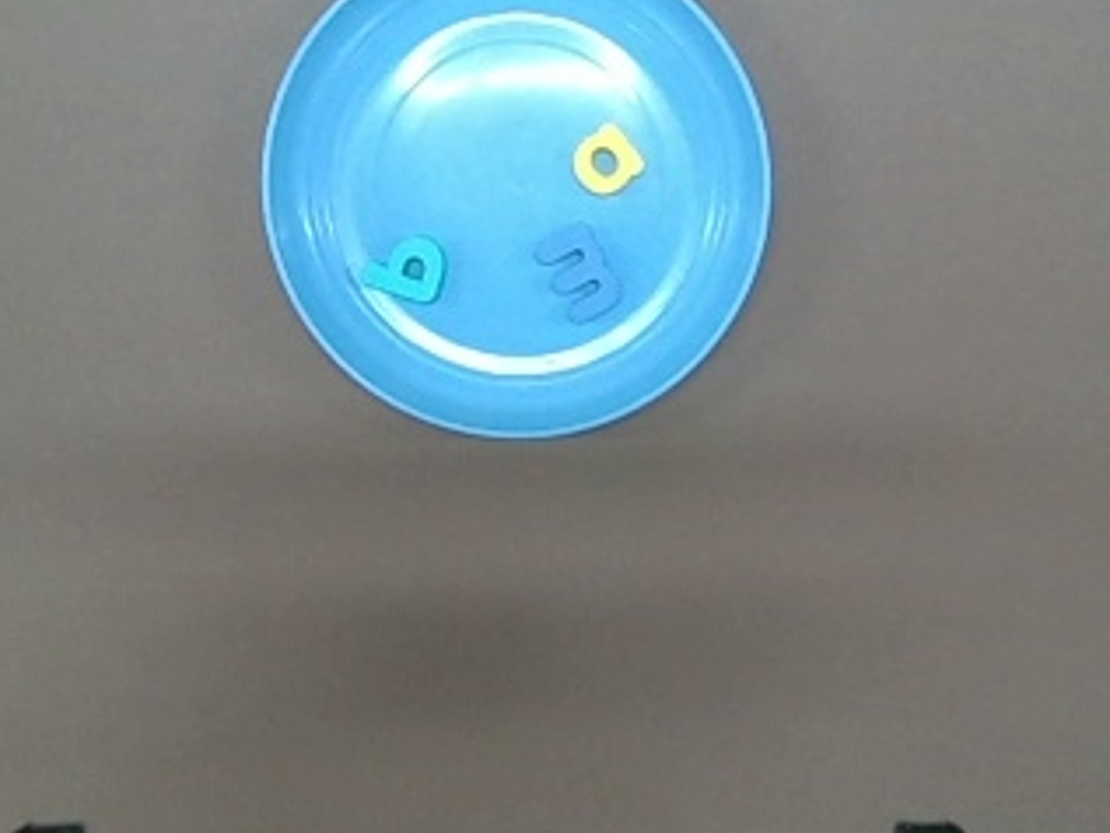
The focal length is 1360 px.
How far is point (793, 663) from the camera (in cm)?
58.2
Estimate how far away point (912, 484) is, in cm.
57.3
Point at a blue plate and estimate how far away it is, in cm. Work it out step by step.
Position in the image: (467, 47)
Edges: (260, 182), (772, 182)
Apparent size = 772 - 260 = 512 px
Actual size ≈ 19.9 cm
Depth = focal length · actual size / apparent size = 1360 · 19.9 / 512 = 52.9 cm
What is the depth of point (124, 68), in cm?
54.2
